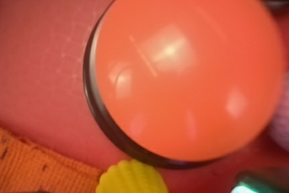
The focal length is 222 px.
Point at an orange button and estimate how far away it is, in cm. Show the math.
Position in the image: (184, 62)
Edges: (101, 23), (275, 105)
Size in pixels = sqrt((275 - 101)^2 + (105 - 23)^2) = 192 px
Real size ≈ 6.9 cm
Depth = focal length * real size / size in pixels = 222 * 6.9 / 192 = 8.0 cm
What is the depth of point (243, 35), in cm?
7.6
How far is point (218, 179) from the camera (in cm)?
11.1
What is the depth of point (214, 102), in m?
0.076
